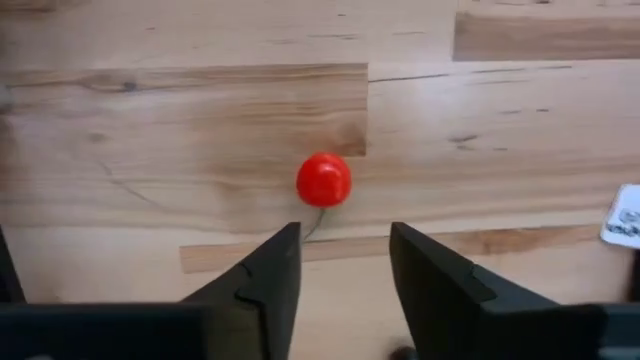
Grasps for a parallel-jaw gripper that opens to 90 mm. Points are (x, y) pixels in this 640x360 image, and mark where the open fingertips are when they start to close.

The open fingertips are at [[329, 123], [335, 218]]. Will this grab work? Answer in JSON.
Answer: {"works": true}

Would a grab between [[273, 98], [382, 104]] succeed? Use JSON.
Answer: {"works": false, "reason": "misses"}

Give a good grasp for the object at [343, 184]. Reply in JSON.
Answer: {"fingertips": [[275, 184], [369, 163]]}

